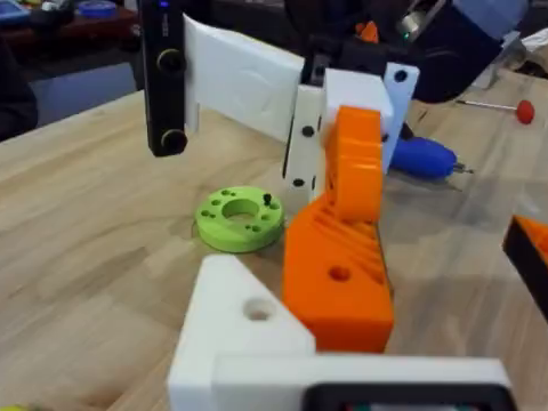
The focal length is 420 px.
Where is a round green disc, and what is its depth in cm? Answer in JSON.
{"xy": [240, 217], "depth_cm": 44.3}
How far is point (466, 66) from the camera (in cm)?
31.4
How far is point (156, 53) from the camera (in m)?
0.284
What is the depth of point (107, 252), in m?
0.394
